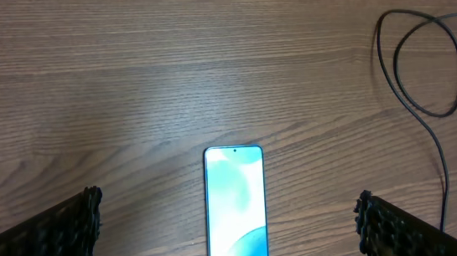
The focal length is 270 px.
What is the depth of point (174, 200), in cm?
31.8
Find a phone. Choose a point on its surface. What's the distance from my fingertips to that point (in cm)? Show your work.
Where the fingertips would meet: at (228, 207), depth ≈ 9.5 cm
Phone: at (236, 227), depth ≈ 32.8 cm
Ahead = object depth - fingertip depth = 32.8 - 9.5 = 23.3 cm
Right of the fingertips ≈ 0.8 cm
Down from the fingertips ≈ 10.7 cm
Total distance = sqrt(ahead^2 + right^2 + down^2) = sqrt(23.3^2 + 0.8^2 + 10.7^2) = 25.7 cm
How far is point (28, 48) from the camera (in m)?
0.291
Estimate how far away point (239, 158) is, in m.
0.337
